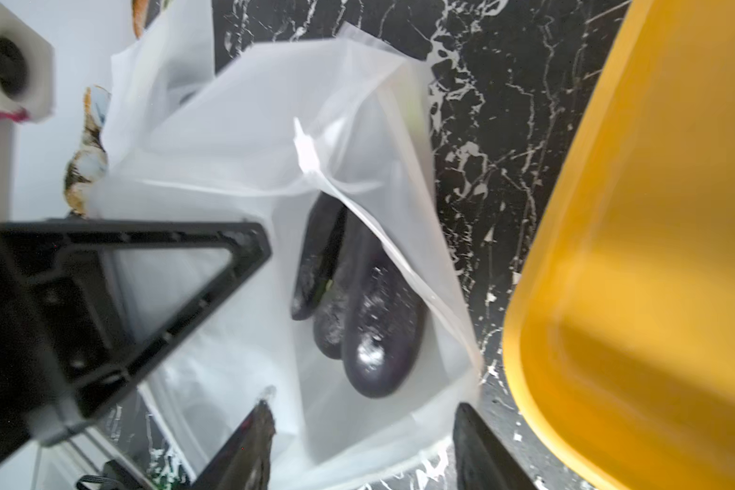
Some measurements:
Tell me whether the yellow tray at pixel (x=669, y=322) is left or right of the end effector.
right
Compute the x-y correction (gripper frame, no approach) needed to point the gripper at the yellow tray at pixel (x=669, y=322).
right 0.169m, down 0.030m
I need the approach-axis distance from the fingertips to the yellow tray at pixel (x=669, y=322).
0.078m
